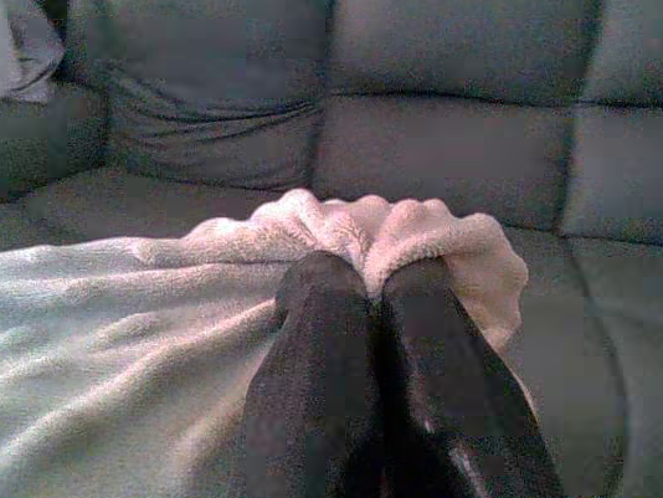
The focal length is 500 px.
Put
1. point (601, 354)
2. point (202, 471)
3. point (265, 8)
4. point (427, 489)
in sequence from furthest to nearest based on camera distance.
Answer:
point (265, 8), point (601, 354), point (202, 471), point (427, 489)

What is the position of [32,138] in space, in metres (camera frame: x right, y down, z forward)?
(-0.613, -0.227, 1.013)

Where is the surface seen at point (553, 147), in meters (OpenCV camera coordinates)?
(0.442, -0.203, 0.999)

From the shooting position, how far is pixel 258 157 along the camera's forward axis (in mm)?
1093

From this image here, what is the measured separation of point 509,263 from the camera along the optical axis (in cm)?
11.2

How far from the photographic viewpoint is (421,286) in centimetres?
8.1

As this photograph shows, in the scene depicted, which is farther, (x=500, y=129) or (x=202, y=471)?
(x=500, y=129)

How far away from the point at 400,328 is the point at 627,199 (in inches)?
41.23

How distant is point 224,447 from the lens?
0.09 m

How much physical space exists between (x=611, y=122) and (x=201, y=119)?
2.740ft

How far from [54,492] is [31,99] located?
1216 mm

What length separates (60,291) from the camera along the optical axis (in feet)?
0.40

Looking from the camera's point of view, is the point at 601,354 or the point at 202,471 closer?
the point at 202,471

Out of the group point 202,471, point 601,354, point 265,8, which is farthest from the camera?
point 265,8

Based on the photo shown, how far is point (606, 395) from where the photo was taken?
63.3cm

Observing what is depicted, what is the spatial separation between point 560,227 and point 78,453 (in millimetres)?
1047

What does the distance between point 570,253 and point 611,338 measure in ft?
0.78

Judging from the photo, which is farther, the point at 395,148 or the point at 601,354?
the point at 395,148

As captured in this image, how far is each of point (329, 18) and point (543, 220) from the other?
0.61 m

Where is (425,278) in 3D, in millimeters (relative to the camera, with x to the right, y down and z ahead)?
(16, 5, 84)

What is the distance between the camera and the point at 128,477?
0.279ft

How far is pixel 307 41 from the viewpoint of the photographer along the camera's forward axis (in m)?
1.05

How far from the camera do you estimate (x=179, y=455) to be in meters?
0.09
